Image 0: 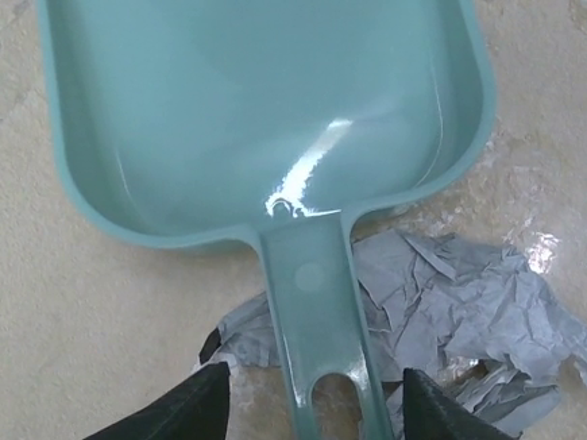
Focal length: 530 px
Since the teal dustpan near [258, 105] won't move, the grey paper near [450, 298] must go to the left in the image to meet it.
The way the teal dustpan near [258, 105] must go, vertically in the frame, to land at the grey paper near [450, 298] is down.
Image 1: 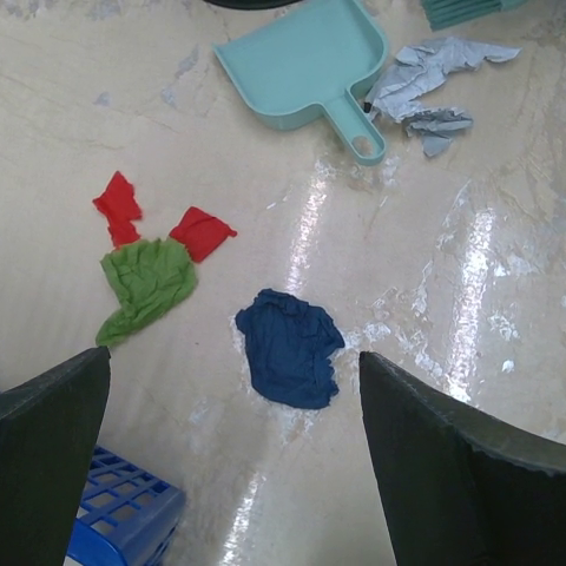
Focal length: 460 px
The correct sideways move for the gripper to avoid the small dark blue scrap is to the left.
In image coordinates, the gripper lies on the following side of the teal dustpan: left.
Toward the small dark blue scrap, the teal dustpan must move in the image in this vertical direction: down.
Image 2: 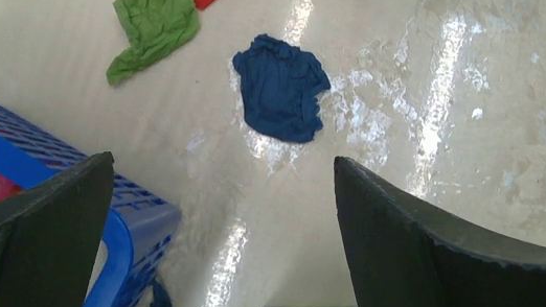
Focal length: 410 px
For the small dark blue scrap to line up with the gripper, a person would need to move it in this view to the left.
